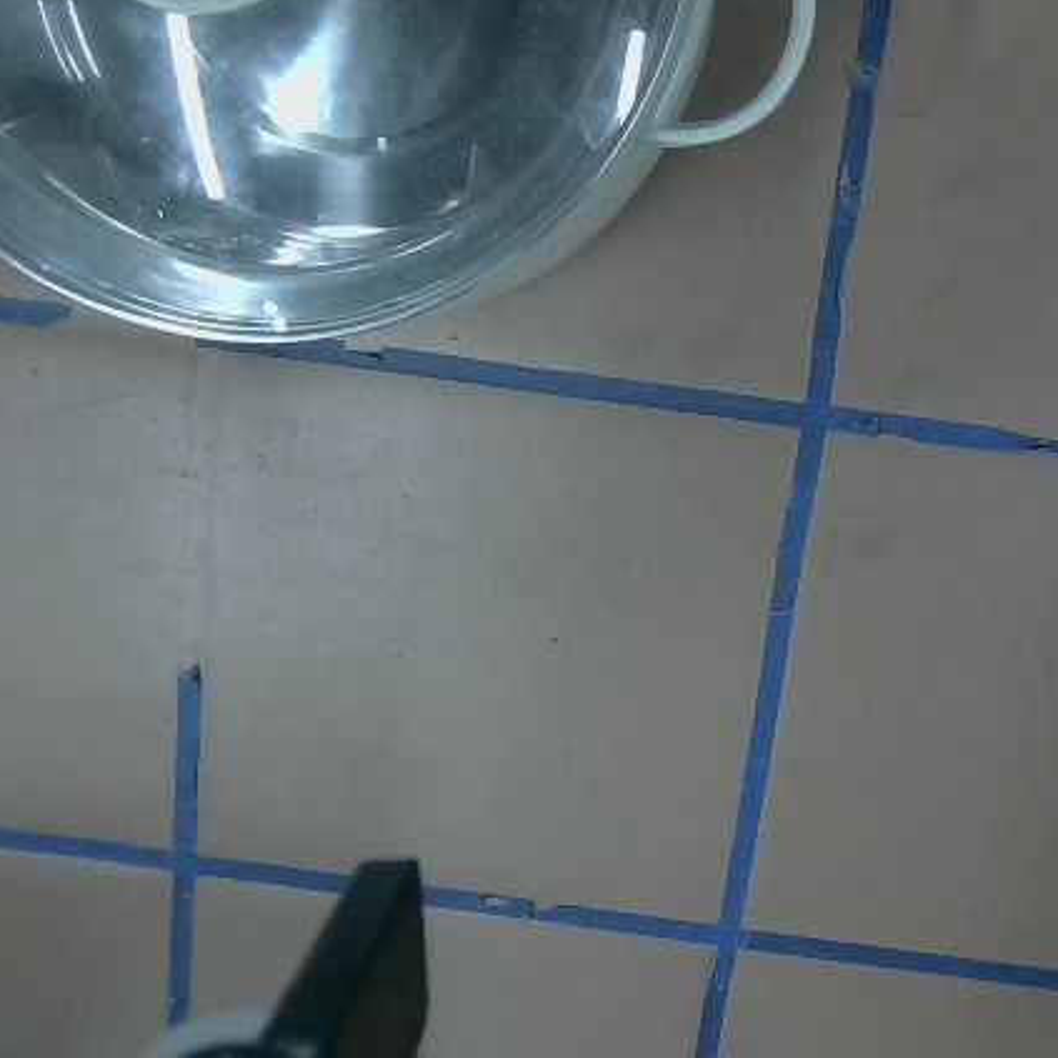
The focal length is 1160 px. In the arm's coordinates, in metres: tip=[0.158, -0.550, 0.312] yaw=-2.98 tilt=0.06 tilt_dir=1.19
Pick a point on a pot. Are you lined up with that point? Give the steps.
Pot: at (368, 131)
Going straight down, the gripper lands at: (736, 475)
Gap right in the picture ≈ -0.124 m
Gap up in the picture ≈ 0.133 m
Picture right, in the arm's axes = (cos(yaw), sin(yaw)) = (cos(-2.98), sin(-2.98)) = (-0.987, -0.161)
Picture up, in the arm's axes = (-sin(yaw), cos(yaw)) = (0.161, -0.987)
Move = gap right × picture right + gap up × picture up = -0.124 × (-0.987, -0.161) + 0.133 × (0.161, -0.987) = (0.144, -0.111) m
New position = tip + move = (0.158, -0.550) + (0.144, -0.111) = (0.302, -0.661) m
Distance to move = √(0.144² + (-0.111)²) = 0.182 m
Lined up (within 0.02 m)? 0.182 ≥ 0.02, so no
